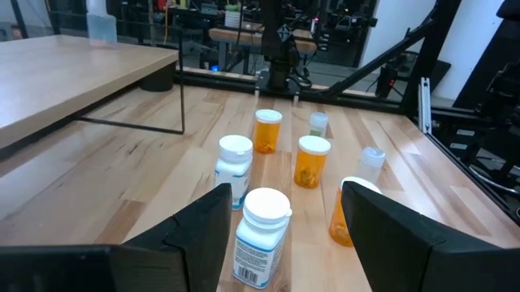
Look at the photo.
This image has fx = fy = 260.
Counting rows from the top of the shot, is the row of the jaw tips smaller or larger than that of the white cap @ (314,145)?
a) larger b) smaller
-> a
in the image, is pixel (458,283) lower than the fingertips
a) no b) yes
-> b
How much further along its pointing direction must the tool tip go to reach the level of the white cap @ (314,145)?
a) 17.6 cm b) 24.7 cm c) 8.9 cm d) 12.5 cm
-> b
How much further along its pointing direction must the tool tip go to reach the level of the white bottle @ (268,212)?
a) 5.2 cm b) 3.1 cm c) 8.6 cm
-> c
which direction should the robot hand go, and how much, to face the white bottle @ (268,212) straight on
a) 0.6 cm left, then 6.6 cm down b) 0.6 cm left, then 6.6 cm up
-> a
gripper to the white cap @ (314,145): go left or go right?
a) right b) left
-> a
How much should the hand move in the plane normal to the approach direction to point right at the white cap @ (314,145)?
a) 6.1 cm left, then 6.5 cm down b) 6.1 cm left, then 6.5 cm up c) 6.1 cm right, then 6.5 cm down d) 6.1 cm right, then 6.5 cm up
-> c
